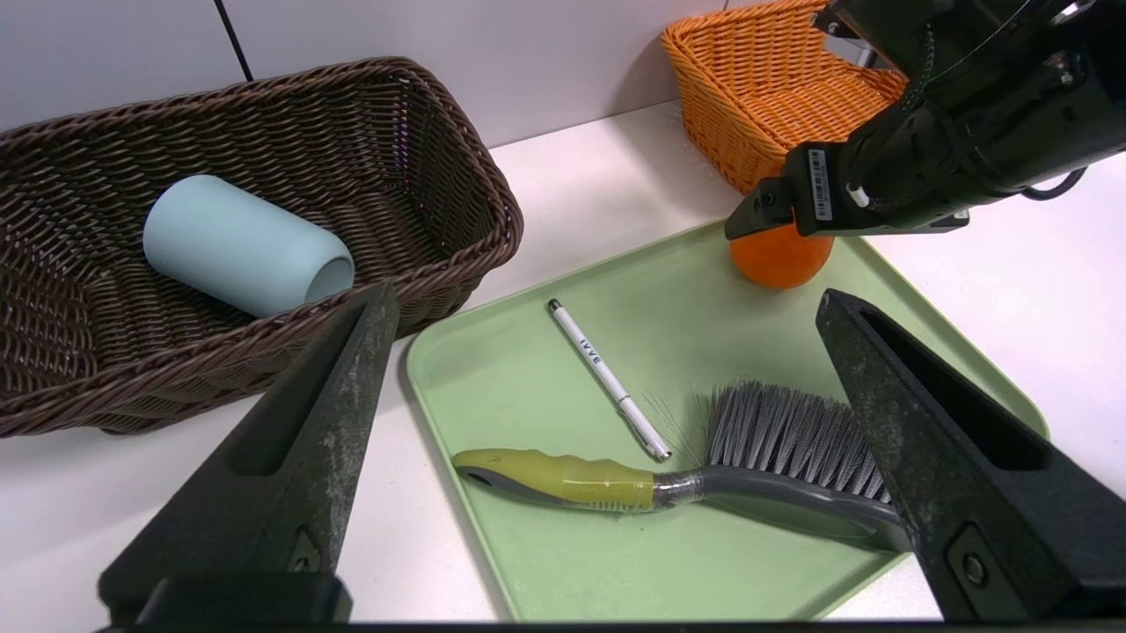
Query: If this photo were cropped to just its right half, would most of the brown basket seen at (346, 139) survive the crop?
Result: No.
Query: Pushing it away from the image centre, which direction does the brown basket seen at (346, 139) go: left or right?
Result: Left.
